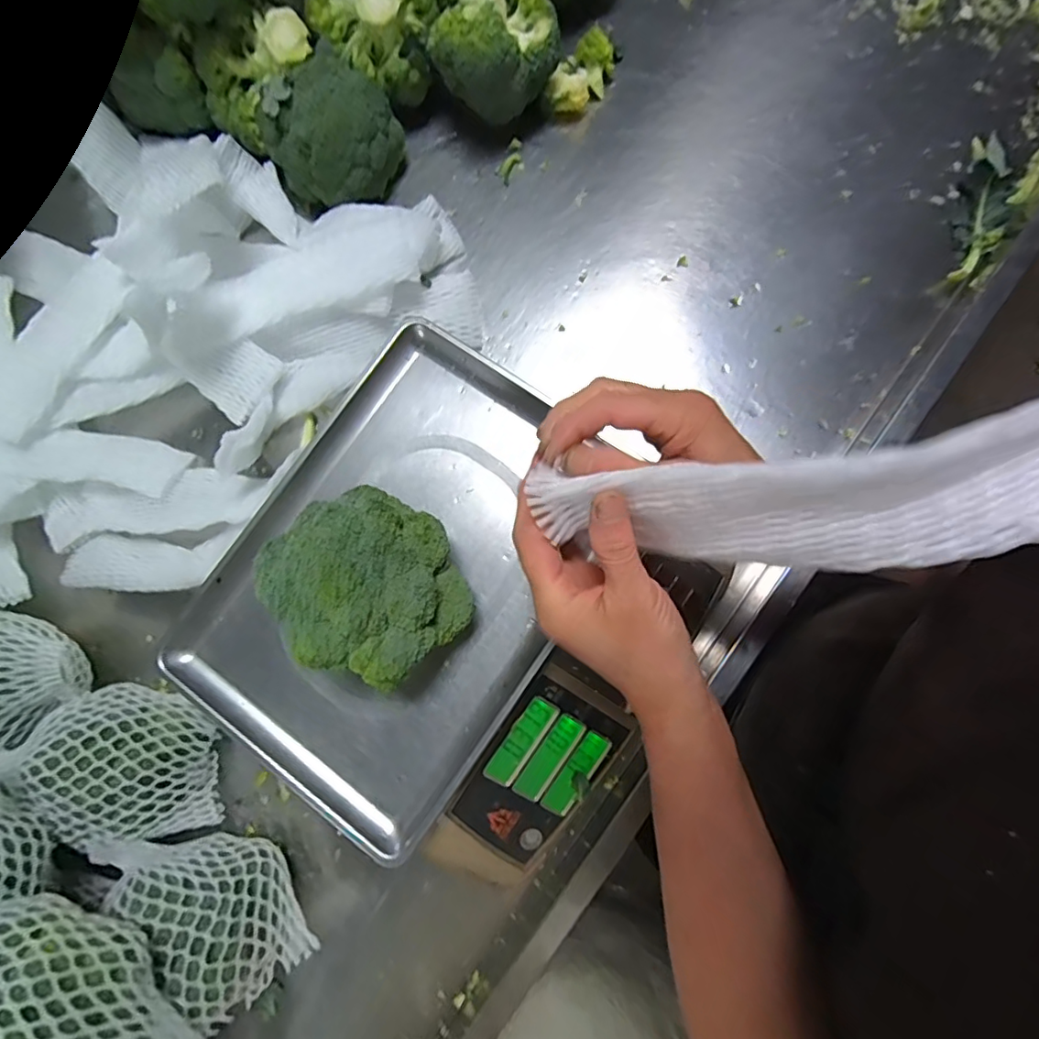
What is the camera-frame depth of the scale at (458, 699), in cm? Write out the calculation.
Edges: (548, 405), (265, 767)
Actual span across the view: about 36.7 cm
Apparent span = sqrt((548 - 265)^2 + (767 - 405)^2) = 459 px
Focal length: about 550 px
Distance = focal length * actual span / apparent span = 550 * 36.7 / 459 = 44.0 cm
